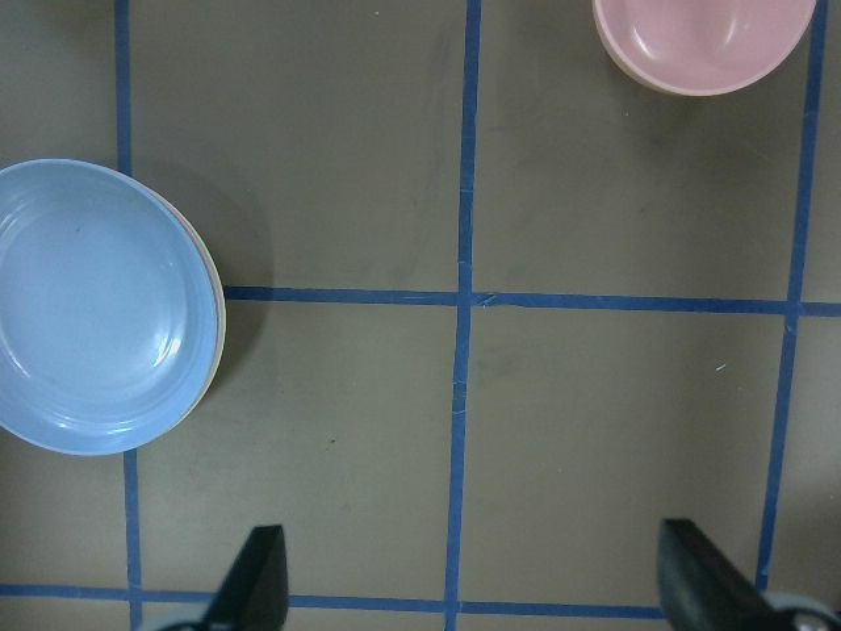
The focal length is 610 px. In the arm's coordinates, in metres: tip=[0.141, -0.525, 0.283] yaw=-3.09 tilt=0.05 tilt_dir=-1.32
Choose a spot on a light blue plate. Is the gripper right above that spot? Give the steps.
Light blue plate: at (112, 308)
Going straight down, the gripper lands at: (445, 371)
Error right in the picture ≈ -0.240 m
Error up in the picture ≈ 0.052 m
Picture right, in the arm's axes = (cos(yaw), sin(yaw)) = (cos(-3.09), sin(-3.09)) = (-0.999, -0.052)
Picture up, in the arm's axes = (-sin(yaw), cos(yaw)) = (0.052, -0.999)
Move = error right × picture right + error up × picture up = -0.240 × (-0.999, -0.052) + 0.052 × (0.052, -0.999) = (0.242, -0.039) m
Goal = tip + move = (0.141, -0.525) + (0.242, -0.039) = (0.383, -0.564) m
Length of the move = √(0.242² + (-0.039)²) = 0.245 m
Lined up (within 0.02 m)? 0.245 ≥ 0.02, so no
